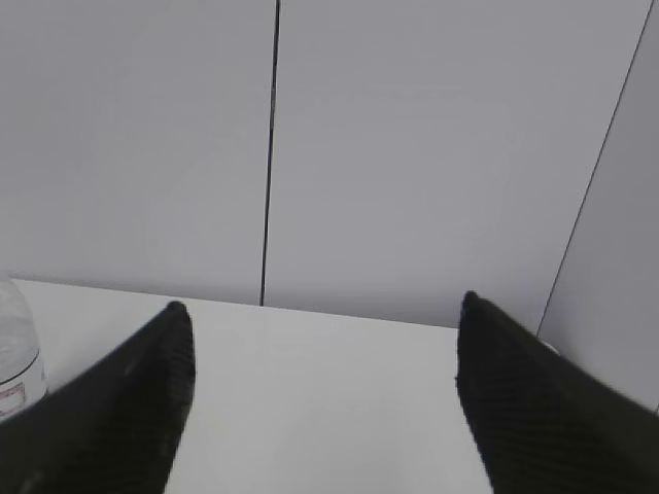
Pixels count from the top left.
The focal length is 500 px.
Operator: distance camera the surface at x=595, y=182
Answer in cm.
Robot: About 61.6 centimetres
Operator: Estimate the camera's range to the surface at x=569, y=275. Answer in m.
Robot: About 0.665 metres
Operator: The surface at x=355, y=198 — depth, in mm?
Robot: About 630 millimetres
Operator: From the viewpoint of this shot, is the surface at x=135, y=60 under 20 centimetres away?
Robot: No
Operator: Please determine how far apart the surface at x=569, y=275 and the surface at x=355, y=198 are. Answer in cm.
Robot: About 30.0 centimetres
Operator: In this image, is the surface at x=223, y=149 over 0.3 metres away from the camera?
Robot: Yes
